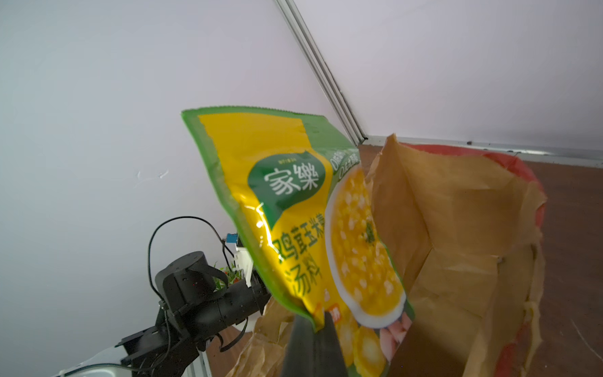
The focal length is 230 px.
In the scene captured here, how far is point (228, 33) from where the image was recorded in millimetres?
497

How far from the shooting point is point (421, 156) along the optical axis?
249mm

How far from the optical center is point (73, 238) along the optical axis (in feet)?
1.48

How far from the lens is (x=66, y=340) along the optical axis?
48.9 cm

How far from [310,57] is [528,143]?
1.647 ft

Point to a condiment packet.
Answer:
(287, 211)

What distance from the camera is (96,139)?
1.413 ft

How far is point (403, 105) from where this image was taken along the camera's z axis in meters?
0.56

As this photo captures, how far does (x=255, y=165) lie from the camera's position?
0.322 ft

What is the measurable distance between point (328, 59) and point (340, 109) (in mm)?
138

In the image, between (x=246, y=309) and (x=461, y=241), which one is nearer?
(x=461, y=241)

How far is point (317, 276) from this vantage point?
0.10 m

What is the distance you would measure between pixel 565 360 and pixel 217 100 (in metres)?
0.67

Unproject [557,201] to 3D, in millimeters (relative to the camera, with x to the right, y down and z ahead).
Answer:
(400, 19, 354)

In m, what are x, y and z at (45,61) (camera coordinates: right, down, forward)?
(-0.421, -0.194, 0.373)

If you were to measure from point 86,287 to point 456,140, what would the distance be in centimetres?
87.0

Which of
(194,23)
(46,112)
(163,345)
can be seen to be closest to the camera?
(163,345)

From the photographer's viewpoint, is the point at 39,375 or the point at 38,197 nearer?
the point at 38,197
